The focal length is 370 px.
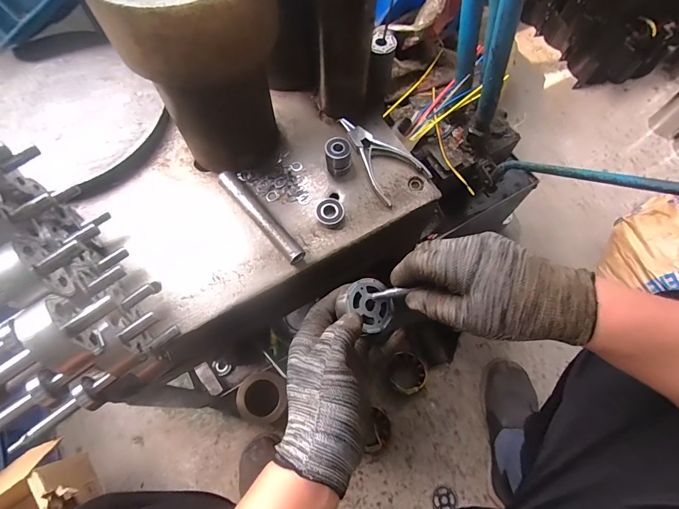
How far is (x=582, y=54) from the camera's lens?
44.03 inches

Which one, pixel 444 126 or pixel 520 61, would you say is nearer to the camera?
pixel 444 126

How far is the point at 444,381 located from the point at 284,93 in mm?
639

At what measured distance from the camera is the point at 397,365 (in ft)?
2.493

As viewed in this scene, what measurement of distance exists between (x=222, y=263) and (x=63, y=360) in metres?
0.232

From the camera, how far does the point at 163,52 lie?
11.11 inches

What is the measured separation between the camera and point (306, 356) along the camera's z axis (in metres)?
0.300

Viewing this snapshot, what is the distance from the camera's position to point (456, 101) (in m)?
0.557

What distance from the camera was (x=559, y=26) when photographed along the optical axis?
1152 mm

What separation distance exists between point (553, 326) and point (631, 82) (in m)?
1.262

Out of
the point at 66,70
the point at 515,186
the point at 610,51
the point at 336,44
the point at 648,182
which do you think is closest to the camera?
the point at 648,182

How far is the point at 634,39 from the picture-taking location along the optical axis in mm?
1043

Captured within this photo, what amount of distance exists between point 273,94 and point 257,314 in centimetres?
43.2

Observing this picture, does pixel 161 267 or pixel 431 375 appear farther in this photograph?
pixel 431 375

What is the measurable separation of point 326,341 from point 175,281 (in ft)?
0.766

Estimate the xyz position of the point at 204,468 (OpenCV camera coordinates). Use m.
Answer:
(-0.265, 0.419, 0.722)

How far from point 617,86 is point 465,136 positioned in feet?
3.051

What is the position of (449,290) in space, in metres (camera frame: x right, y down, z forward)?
(0.094, 0.031, 0.314)

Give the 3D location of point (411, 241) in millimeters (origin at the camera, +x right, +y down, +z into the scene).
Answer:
(114, -20, 581)

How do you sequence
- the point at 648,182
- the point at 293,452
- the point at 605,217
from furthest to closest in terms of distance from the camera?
the point at 605,217 > the point at 648,182 > the point at 293,452

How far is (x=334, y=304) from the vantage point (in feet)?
1.194

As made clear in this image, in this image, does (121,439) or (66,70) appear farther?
(121,439)

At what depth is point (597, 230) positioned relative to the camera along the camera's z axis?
0.923m
